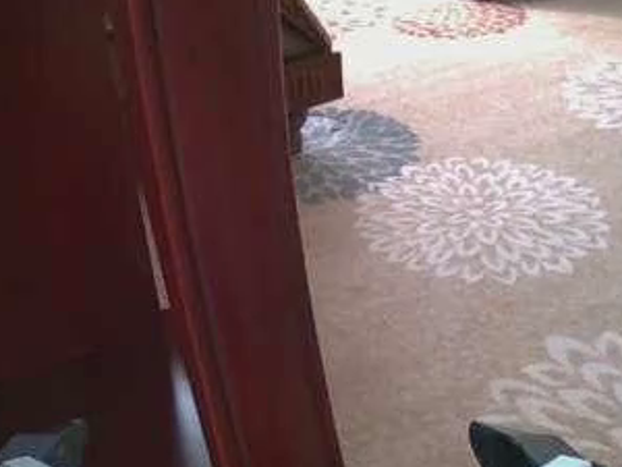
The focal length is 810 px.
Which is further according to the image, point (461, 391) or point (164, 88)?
point (461, 391)

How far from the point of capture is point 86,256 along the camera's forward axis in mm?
748

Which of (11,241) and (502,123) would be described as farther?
(502,123)

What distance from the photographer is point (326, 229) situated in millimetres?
1083

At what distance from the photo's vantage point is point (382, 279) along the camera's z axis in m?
0.974

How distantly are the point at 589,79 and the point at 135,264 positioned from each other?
98.0cm

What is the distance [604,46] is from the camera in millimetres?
1582

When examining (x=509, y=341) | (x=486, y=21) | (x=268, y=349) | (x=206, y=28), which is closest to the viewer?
(x=206, y=28)

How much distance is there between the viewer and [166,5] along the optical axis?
32.4cm

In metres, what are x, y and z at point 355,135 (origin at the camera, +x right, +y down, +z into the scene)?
(0.070, -0.158, 1.330)

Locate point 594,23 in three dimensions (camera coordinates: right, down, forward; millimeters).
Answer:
(573, -427, 1702)

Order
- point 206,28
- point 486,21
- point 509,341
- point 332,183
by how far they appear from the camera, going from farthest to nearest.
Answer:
1. point 486,21
2. point 332,183
3. point 509,341
4. point 206,28

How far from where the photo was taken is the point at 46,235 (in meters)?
0.720

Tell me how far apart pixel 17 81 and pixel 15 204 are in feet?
0.357

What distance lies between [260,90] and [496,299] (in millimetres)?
628

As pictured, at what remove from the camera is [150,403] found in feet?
2.383

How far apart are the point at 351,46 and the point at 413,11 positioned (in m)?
0.247

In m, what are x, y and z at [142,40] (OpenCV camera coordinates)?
(-0.070, -0.080, 0.332)

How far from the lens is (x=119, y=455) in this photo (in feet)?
2.202

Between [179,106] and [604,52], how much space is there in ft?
4.531

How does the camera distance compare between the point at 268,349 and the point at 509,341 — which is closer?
the point at 268,349

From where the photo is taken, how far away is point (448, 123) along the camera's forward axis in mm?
1341

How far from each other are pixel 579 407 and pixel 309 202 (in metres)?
0.494
